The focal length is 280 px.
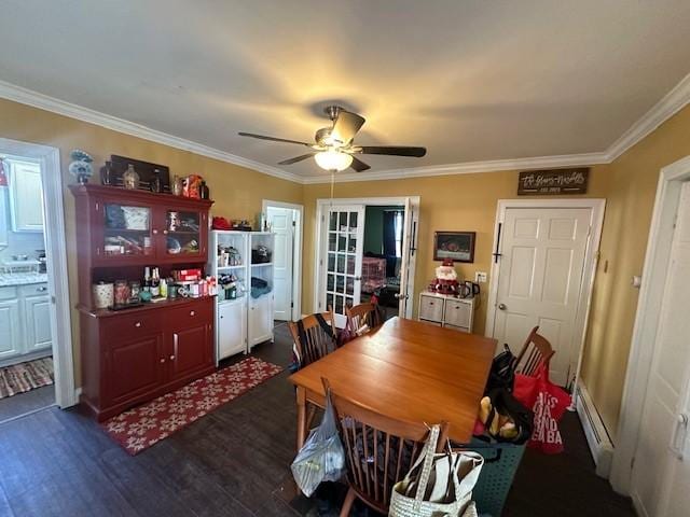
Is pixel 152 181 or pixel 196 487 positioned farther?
pixel 152 181

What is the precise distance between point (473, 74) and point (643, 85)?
943 millimetres

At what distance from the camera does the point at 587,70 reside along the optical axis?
1417 mm

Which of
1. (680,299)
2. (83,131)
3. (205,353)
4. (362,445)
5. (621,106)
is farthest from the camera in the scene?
(205,353)

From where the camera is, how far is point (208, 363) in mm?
2971

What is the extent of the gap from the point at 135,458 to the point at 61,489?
1.14 feet

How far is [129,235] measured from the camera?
2.54m

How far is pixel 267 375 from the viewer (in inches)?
118

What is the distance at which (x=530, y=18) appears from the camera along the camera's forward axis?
1.10m

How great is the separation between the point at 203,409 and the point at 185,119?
2481mm

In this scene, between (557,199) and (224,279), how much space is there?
12.4 feet

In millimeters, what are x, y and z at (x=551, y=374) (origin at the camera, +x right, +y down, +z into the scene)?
(2282, 1281, 3059)

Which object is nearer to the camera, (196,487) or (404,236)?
(196,487)

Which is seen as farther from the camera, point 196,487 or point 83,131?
point 83,131

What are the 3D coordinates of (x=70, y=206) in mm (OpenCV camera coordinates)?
(-2221, -423, 2240)

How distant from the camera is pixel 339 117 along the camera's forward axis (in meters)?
1.70

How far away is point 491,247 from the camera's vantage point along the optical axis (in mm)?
3242

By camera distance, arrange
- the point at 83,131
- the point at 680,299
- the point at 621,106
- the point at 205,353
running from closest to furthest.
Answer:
the point at 680,299, the point at 621,106, the point at 83,131, the point at 205,353

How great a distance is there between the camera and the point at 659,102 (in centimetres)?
169

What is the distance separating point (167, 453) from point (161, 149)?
2658mm

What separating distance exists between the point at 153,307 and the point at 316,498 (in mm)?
2004

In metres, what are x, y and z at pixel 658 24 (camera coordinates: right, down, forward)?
(1.24, -0.93, 1.09)

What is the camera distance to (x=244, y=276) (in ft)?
11.2
